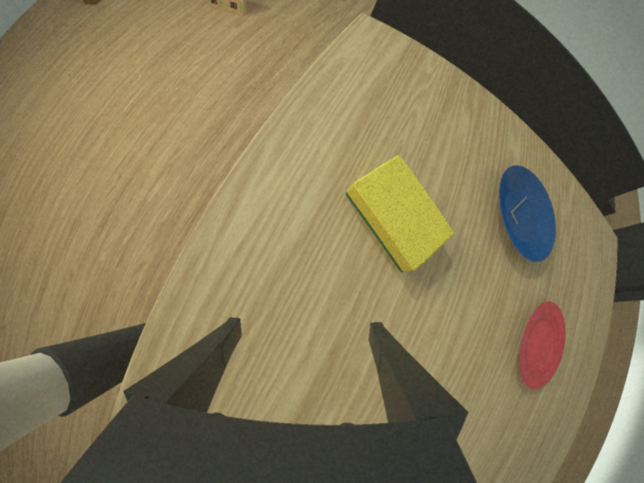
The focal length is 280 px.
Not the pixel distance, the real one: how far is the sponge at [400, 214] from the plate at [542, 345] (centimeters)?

35.3 cm

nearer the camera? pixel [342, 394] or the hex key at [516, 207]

pixel [342, 394]

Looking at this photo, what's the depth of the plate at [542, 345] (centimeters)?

33.8 cm

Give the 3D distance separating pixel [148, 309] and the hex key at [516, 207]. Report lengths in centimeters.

132.1 cm

